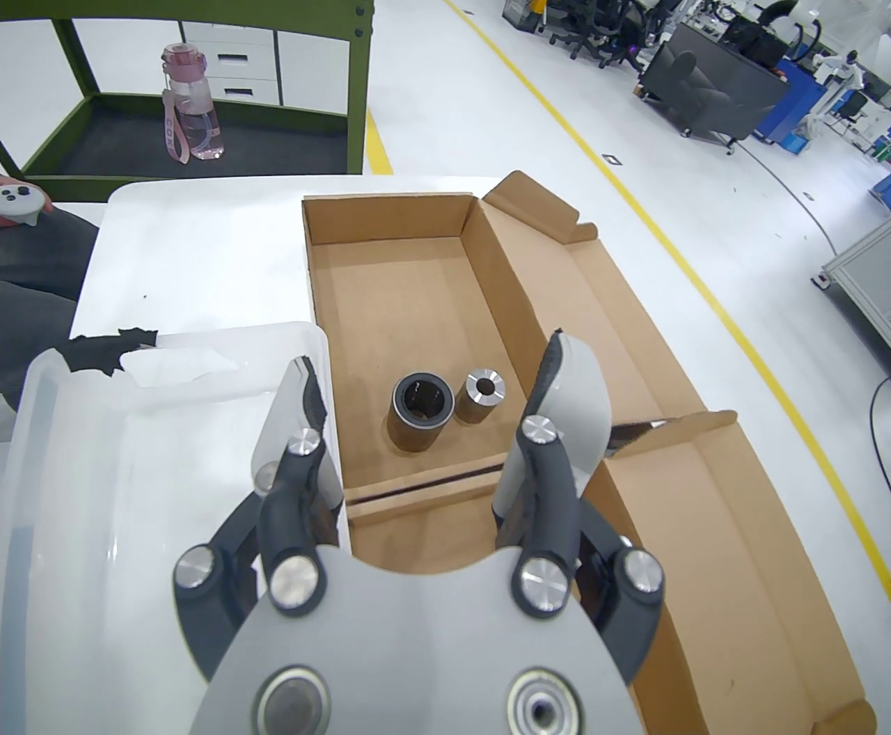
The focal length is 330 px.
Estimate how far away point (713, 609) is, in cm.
25.4
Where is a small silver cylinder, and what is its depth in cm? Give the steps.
Position in the image: (481, 391)
Edge pixels: (467, 422), (494, 370)
Apparent size = sqrt((494 - 467)^2 + (422 - 370)^2) = 59 px
Physical size: about 5.9 cm
Depth = focal length * physical size / apparent size = 330 * 5.9 / 59 = 33.0 cm
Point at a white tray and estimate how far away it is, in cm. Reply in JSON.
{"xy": [119, 473], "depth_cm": 26.7}
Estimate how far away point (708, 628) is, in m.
0.239
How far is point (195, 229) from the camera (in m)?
0.406
